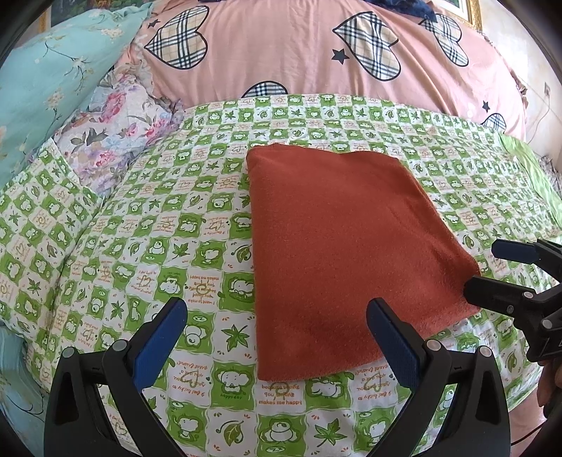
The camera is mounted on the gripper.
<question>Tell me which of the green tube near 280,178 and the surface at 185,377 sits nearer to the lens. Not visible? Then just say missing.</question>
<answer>missing</answer>
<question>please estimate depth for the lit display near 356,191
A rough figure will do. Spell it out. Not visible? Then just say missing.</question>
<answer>missing</answer>
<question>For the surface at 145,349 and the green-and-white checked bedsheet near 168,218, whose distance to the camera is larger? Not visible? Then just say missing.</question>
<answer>the green-and-white checked bedsheet near 168,218</answer>
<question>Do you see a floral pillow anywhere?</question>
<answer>yes</answer>
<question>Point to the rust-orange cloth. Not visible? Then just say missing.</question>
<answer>337,242</answer>
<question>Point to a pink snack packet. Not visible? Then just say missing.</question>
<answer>missing</answer>
